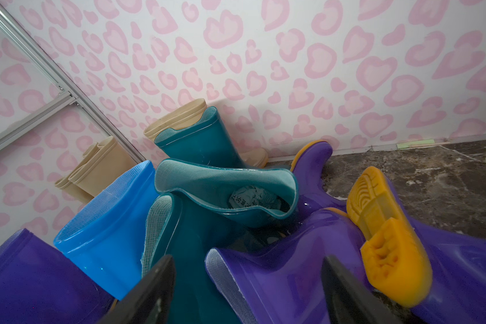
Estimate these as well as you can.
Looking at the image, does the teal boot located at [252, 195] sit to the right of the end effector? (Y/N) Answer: Y
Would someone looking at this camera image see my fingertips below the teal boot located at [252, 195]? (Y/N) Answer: Y
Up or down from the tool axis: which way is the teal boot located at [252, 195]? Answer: down
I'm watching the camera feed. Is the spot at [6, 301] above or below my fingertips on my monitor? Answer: below
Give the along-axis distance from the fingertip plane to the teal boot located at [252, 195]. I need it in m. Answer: 0.219
